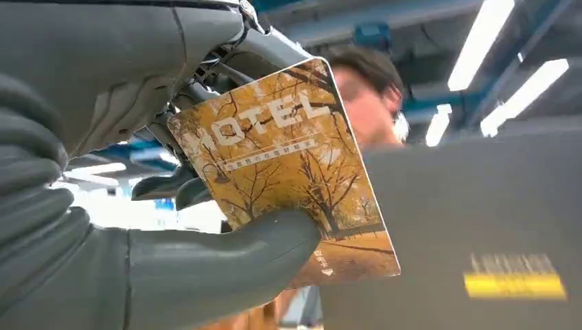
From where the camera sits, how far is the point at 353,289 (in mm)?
313

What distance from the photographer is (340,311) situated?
315mm

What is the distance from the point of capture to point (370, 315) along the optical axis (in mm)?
308

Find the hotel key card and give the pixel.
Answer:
(288, 172)

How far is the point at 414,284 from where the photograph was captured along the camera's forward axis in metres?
0.301

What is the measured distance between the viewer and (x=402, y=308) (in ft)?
0.990
